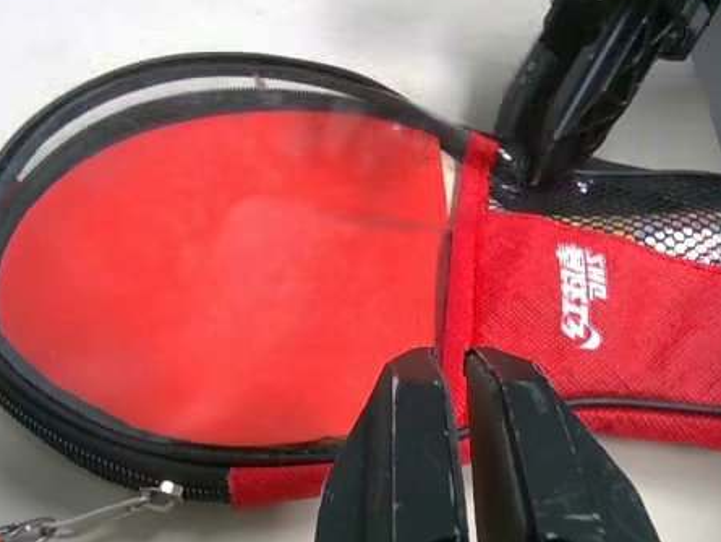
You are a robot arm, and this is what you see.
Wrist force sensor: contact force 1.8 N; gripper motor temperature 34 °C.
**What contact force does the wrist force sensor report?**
1.8 N

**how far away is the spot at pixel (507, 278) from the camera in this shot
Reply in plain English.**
It's roughly 7.9 inches from the lens.

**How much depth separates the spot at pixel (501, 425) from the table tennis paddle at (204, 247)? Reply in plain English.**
Approximately 5.0 inches.

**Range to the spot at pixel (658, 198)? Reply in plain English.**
The spot at pixel (658, 198) sits about 9.1 inches away.

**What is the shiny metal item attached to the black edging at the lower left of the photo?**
A zipper pull

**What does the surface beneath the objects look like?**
The surface is plain and whitish.

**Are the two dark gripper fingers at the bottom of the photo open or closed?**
Nearly closed, with a narrow gap

